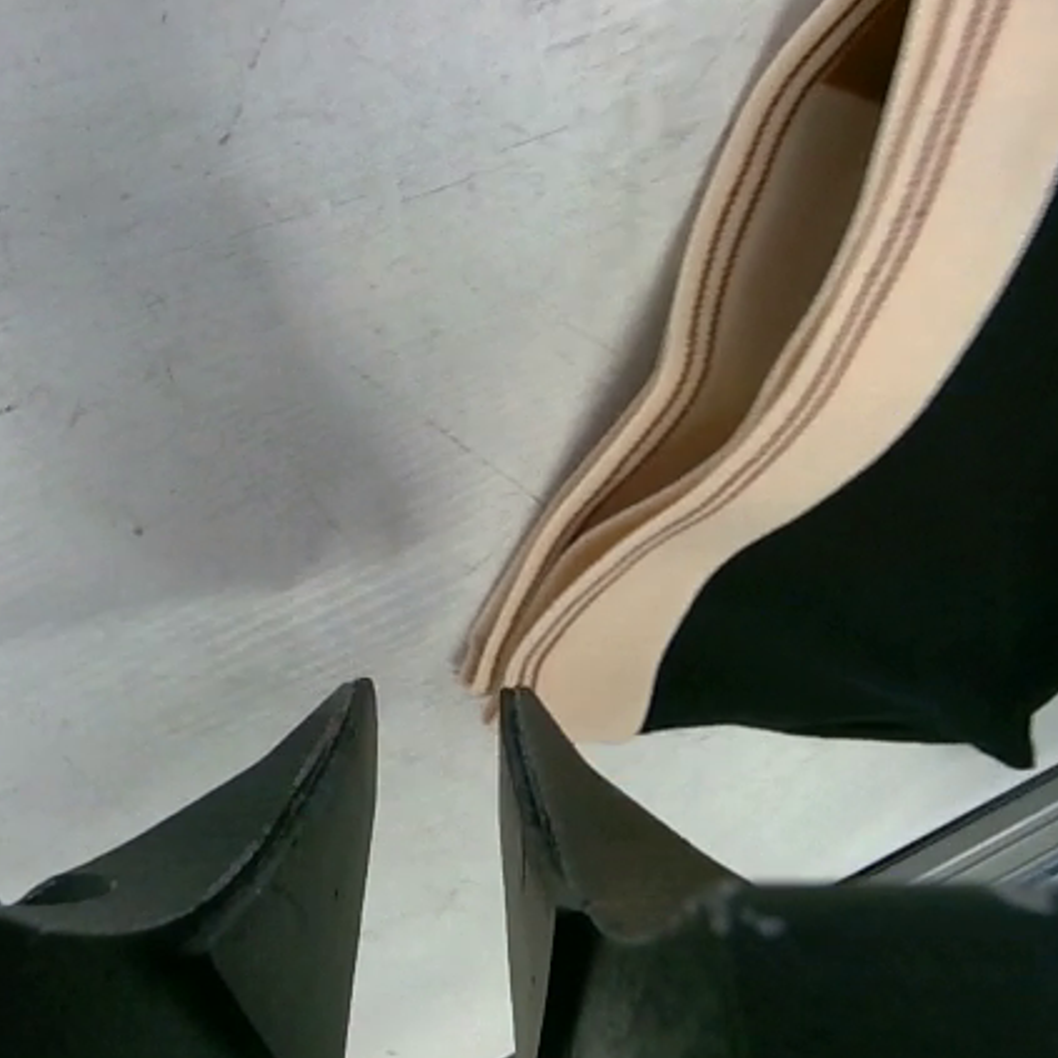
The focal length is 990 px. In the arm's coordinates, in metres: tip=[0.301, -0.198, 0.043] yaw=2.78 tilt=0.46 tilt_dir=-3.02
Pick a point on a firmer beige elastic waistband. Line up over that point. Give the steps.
Firmer beige elastic waistband: at (806, 376)
Spot straight below the gripper: (376, 581)
Offset right in the picture ~ 0.064 m
Offset up in the picture ~ 0.037 m
Picture right, in the arm's axes = (cos(yaw), sin(yaw)) = (cos(2.78), sin(2.78)) = (-0.935, 0.354)
Picture up, in the arm's axes = (-sin(yaw), cos(yaw)) = (-0.354, -0.935)
Move = offset right * picture right + offset up * picture up = 0.064 * (-0.935, 0.354) + 0.037 * (-0.354, -0.935) = (-0.073, -0.012) m
Goal = tip + move = (0.301, -0.198) + (-0.073, -0.012) = (0.228, -0.210) m
Length of the move = sqrt((-0.073)**2 + (-0.012)**2) = 0.074 m
Lined up before moving (within 0.02 m)? 0.074 >= 0.02, so no
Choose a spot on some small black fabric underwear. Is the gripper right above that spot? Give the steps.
Small black fabric underwear: at (981, 476)
Spot straight below the gripper: (376, 581)
Offset right in the picture ~ 0.133 m
Offset up in the picture ~ -0.007 m (as if seen from straight overhead; perspective puts the point's pixel above the landing spot)
Picture right, in the arm's axes = (cos(yaw), sin(yaw)) = (cos(2.78), sin(2.78)) = (-0.935, 0.354)
Picture up, in the arm's axes = (-sin(yaw), cos(yaw)) = (-0.354, -0.935)
Move = offset right * picture right + offset up * picture up = 0.133 * (-0.935, 0.354) + (-0.007) * (-0.354, -0.935) = (-0.122, 0.054) m
Goal = tip + move = (0.301, -0.198) + (-0.122, 0.054) = (0.179, -0.144) m
Length of the move = sqrt((-0.122)**2 + 0.054**2) = 0.133 m
Lined up (within 0.02 m)? 0.133 >= 0.02, so no
